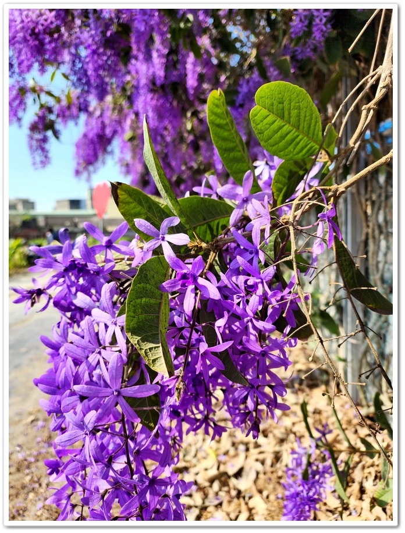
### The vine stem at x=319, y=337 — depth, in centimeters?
26.5 centimeters.

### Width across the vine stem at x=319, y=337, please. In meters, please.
Just about 0.003 meters.

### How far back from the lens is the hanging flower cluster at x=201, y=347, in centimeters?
Somewhere near 27.1 centimeters.

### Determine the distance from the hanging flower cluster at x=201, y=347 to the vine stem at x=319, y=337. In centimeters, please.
~6.1 centimeters

